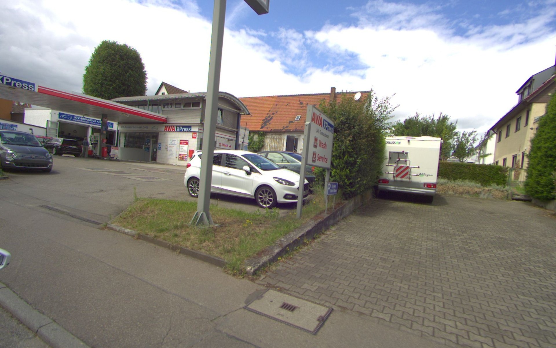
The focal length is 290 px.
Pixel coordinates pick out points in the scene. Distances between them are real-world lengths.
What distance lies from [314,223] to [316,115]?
7.62 ft

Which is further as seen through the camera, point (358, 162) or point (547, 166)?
point (547, 166)

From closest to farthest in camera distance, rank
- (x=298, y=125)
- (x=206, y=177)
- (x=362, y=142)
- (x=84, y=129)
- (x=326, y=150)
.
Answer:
(x=206, y=177)
(x=326, y=150)
(x=362, y=142)
(x=298, y=125)
(x=84, y=129)

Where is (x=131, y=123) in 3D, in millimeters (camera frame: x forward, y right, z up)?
(29343, -15193, 5793)

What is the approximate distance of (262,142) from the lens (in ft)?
134

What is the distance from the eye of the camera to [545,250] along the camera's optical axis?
6281 millimetres

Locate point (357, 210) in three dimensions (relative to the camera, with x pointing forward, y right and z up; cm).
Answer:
(932, 256, -91)

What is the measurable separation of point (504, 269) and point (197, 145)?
77.2ft

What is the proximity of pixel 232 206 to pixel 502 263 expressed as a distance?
6.10 metres

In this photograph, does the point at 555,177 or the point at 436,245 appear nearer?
the point at 436,245

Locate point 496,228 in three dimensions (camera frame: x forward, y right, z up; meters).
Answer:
(8.10, 6.15, -1.27)

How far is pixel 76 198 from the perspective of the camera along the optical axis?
26.4ft

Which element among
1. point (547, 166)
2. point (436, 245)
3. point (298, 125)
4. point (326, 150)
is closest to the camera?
point (436, 245)

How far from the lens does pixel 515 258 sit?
5.51 m

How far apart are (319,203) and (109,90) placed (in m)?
49.8

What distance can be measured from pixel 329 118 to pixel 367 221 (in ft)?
9.65

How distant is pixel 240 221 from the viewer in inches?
230

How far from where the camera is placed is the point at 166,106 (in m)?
30.0

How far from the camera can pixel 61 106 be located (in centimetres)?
2276

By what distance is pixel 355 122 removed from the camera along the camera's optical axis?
8.04 meters

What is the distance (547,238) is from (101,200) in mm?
11849

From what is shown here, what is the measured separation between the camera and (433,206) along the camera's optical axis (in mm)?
11538
